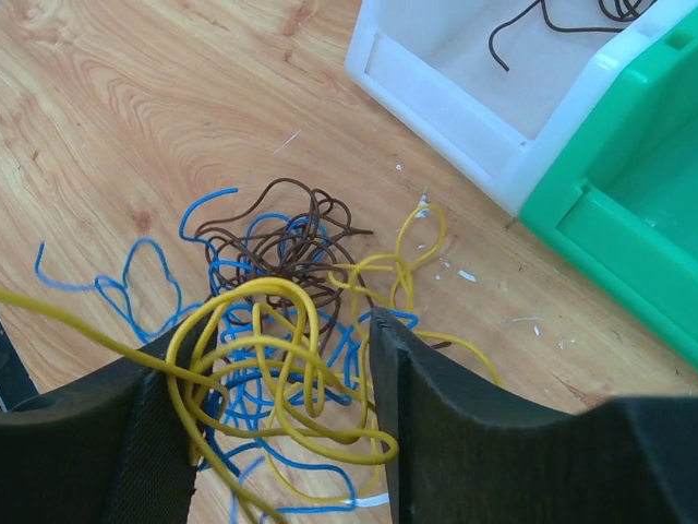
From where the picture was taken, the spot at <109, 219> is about 29.6 cm away.
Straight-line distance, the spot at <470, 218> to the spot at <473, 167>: 3.4 cm.
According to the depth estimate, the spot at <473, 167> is 20.8 cm from the camera.
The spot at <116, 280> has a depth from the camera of 27.9 cm.
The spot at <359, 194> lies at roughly 25.5 cm from the camera.
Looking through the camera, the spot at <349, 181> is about 26.0 cm away.
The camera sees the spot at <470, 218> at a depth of 23.5 cm.
